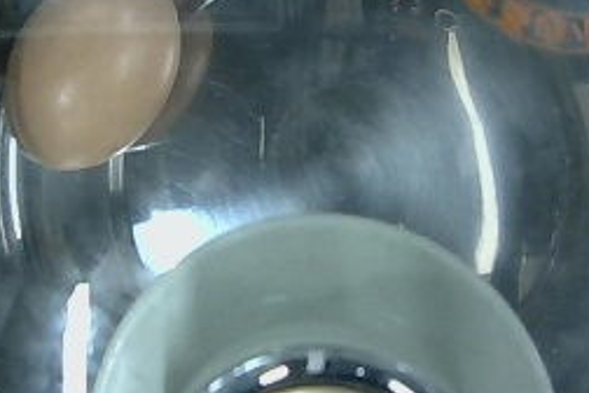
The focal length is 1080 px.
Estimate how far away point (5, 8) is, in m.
0.256
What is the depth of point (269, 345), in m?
0.158
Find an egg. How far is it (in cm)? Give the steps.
Position in the image: (92, 73)
Edge pixels: (17, 44), (168, 95)
Size in the image = √((168 − 17)² + (95 − 44)²) = 159 px
Physical size ≈ 4.2 cm
Depth = focal length × physical size ÷ size in the image = 1080 × 4.2 ÷ 159 = 28.5 cm
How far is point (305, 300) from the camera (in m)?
0.168
